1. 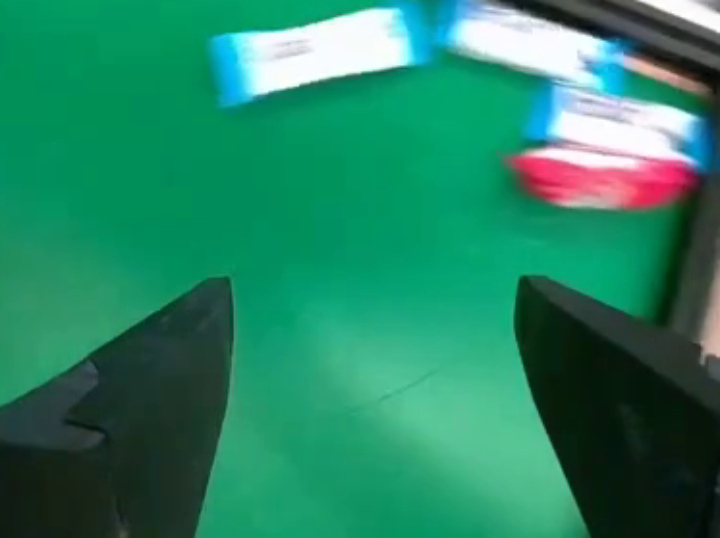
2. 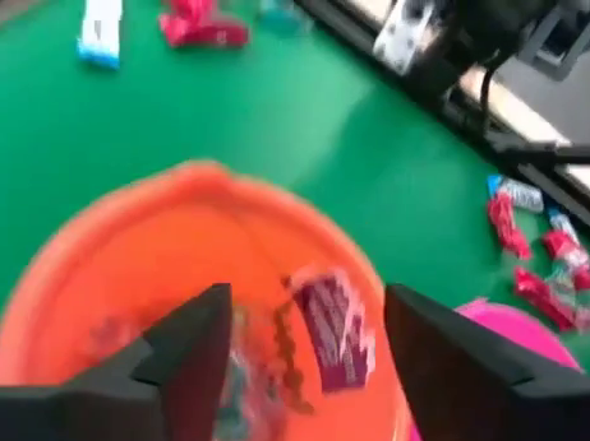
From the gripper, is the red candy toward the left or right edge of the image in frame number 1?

right

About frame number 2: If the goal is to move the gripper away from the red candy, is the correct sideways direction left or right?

left

